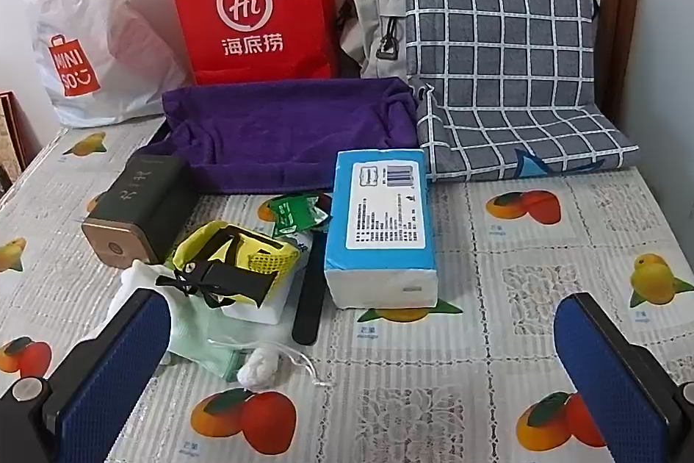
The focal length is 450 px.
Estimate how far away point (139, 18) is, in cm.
62.4
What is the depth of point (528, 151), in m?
0.50
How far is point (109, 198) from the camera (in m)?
0.42
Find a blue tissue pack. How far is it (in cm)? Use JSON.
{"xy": [382, 226], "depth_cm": 37.8}
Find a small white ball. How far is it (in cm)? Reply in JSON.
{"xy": [259, 365], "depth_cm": 31.5}
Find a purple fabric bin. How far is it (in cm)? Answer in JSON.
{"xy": [291, 126], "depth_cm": 61.7}
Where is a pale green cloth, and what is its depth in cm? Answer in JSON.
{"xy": [200, 337], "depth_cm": 33.5}
